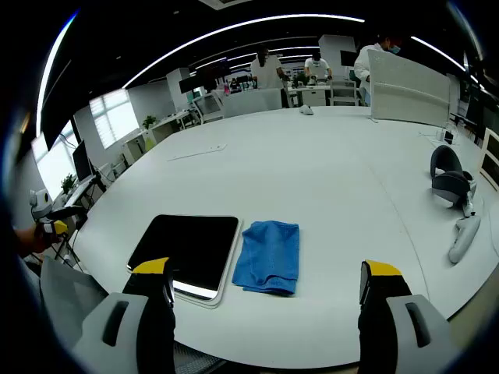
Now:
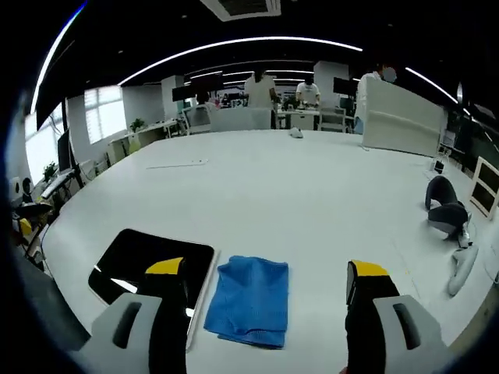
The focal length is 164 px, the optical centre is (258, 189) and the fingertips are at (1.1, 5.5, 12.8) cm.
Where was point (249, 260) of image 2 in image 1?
[267, 224]
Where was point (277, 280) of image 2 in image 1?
[289, 237]
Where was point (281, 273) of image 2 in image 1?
[292, 232]
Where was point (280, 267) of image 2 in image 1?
[292, 228]
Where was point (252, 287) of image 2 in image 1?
[269, 245]
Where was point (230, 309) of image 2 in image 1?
[252, 264]
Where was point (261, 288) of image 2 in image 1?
[277, 245]
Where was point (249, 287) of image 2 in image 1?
[267, 245]
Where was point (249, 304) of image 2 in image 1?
[267, 258]
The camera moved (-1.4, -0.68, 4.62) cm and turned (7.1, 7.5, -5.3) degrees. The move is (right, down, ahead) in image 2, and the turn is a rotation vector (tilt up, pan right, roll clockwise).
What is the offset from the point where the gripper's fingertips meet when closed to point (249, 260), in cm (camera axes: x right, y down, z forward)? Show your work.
Match in image 1: (267, 224)
Lens distortion: too large to triangulate
Estimated depth: about 18.5 cm
Right of the camera: about -1.1 cm
Down from the camera: about 8.6 cm
Offset = (right, down, depth) - fingertips = (-1.1, 8.6, 18.5) - (1.1, 5.5, 12.8) = (-2.2, 3.1, 5.7) cm
Would closing now pinch that exact spot? no
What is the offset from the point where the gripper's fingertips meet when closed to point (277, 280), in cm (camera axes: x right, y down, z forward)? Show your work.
Match in image 1: (289, 237)
Lens distortion: too large to triangulate
Estimated depth: about 17.4 cm
Right of the camera: about 2.2 cm
Down from the camera: about 10.8 cm
Offset = (right, down, depth) - fingertips = (2.2, 10.8, 17.4) - (1.1, 5.5, 12.8) = (1.1, 5.3, 4.6) cm
Would closing now pinch that exact spot? no
